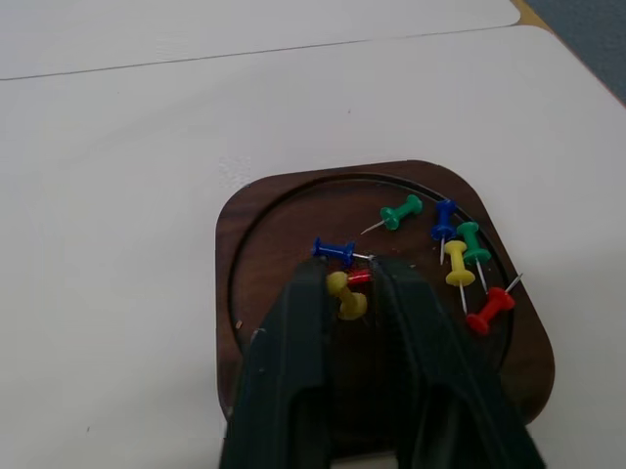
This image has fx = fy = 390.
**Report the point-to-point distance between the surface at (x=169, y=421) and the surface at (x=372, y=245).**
3.3 inches

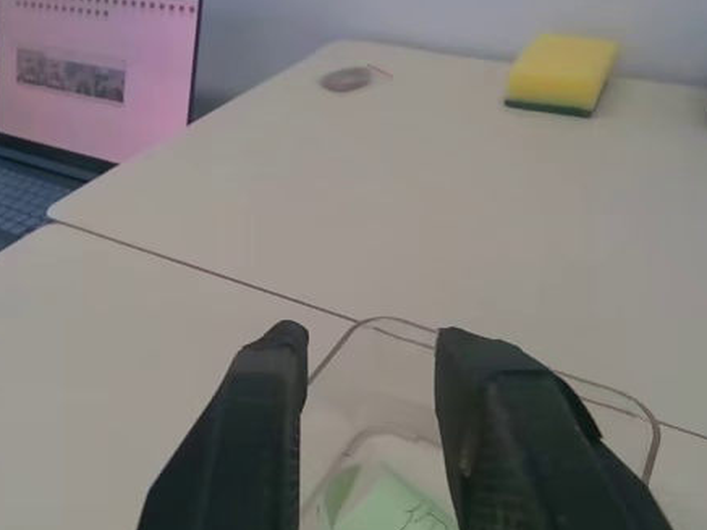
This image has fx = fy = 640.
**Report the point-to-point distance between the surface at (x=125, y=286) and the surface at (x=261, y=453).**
12.9 inches

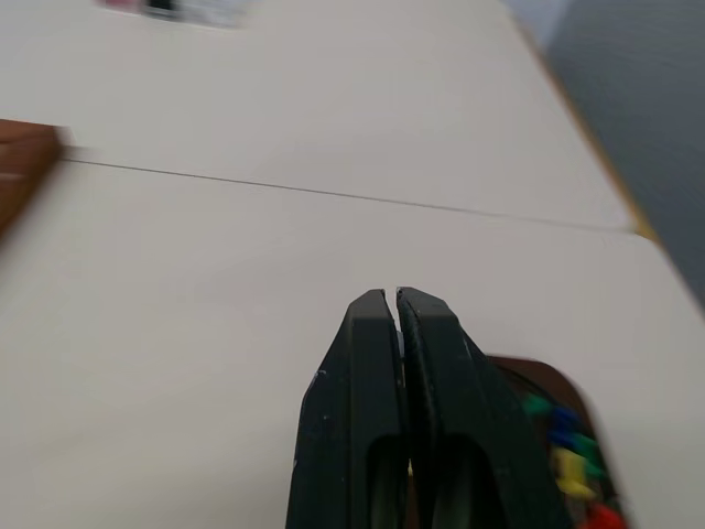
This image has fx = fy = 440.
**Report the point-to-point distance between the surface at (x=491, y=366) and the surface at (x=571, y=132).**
14.9 inches

